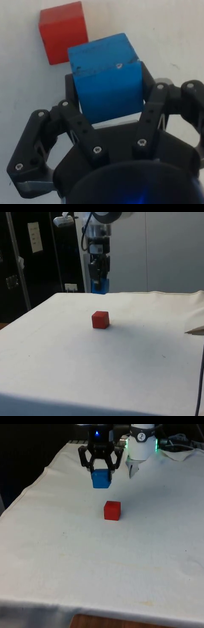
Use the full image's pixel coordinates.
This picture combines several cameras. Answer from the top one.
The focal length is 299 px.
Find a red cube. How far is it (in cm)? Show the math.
Position in the image: (63, 32)
Edge pixels: (42, 38), (86, 28)
Size in the image = √((86 − 42)² + (38 − 28)²) = 45 px
True size ≈ 4.9 cm
Distance = focal length × true size / size in the image = 299 × 4.9 / 45 = 32.6 cm
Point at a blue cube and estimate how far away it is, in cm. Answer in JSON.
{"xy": [108, 85], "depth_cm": 20.5}
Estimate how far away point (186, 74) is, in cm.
41.4
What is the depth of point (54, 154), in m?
0.50
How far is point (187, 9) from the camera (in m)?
0.36
